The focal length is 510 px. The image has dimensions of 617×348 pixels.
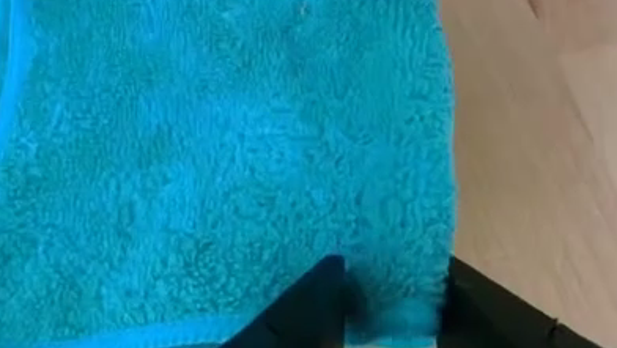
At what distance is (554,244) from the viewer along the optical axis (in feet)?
0.44

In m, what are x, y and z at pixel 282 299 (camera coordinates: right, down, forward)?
(-0.004, 0.020, 0.082)

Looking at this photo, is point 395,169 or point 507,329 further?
point 395,169

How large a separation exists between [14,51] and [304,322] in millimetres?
144

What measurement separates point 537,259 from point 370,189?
0.178 ft

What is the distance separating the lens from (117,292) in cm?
12.6

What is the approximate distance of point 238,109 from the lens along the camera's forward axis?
0.14 metres

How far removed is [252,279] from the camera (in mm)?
120

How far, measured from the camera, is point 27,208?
5.49 inches

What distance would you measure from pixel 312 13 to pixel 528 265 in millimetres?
94

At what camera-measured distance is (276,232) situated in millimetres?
124

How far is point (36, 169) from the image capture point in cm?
14.5

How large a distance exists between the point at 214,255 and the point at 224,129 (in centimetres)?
3.6

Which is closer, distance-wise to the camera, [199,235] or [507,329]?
[507,329]

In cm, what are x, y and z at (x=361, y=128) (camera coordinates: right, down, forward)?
(1.3, -1.1, 12.8)

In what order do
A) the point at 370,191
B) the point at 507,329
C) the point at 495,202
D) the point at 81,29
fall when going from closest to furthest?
the point at 507,329 → the point at 370,191 → the point at 495,202 → the point at 81,29

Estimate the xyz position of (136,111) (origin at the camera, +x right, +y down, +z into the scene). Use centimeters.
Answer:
(-4.9, -1.8, 15.2)

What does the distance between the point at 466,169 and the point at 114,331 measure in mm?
105

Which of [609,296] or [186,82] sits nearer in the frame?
[609,296]

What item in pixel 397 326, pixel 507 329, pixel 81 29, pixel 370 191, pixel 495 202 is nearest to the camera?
pixel 507 329

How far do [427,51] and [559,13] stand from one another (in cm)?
7.5

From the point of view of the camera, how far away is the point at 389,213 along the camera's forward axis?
112 millimetres

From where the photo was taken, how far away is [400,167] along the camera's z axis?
4.57 inches
